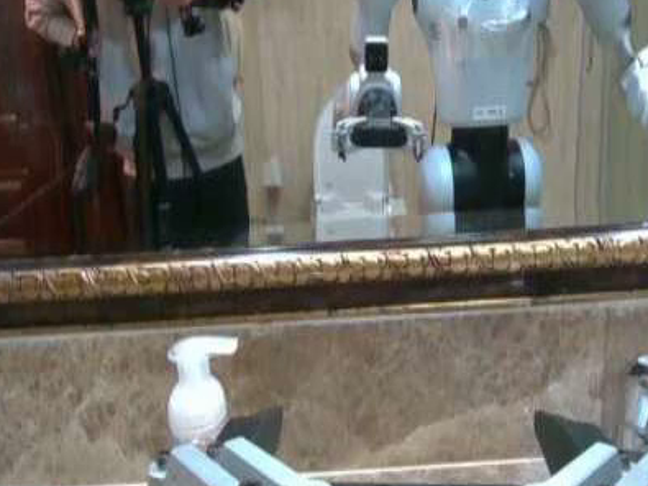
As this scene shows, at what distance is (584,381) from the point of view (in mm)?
435

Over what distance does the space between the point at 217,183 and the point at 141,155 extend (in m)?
0.188

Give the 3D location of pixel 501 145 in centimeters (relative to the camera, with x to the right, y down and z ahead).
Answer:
(32.8, -13.6, 94.7)

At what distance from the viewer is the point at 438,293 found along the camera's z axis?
434 mm

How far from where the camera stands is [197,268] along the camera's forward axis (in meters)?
0.445

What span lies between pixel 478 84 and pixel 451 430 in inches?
23.76

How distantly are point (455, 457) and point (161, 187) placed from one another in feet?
3.605

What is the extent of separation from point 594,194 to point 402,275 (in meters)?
2.328

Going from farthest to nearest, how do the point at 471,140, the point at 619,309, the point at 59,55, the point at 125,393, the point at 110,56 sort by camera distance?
the point at 59,55 → the point at 110,56 → the point at 471,140 → the point at 125,393 → the point at 619,309

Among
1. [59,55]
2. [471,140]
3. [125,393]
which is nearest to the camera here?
[125,393]

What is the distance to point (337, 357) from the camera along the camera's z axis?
17.91 inches

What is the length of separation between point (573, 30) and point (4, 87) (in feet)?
7.217

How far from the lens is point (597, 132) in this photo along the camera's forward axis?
7.769ft

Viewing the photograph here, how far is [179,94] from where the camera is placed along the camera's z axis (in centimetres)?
135.6

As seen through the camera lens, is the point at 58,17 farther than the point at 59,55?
No

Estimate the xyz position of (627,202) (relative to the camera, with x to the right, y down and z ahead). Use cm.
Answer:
(129.8, -13.0, 212.8)

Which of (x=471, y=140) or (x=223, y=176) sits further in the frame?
(x=223, y=176)

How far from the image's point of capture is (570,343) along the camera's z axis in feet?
1.413

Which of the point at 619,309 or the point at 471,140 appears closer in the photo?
the point at 619,309

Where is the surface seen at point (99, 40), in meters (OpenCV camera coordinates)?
(-0.539, -0.369, 1.353)

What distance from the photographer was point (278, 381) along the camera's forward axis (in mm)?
465

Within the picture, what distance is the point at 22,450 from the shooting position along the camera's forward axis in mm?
501

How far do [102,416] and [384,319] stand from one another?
0.257 meters
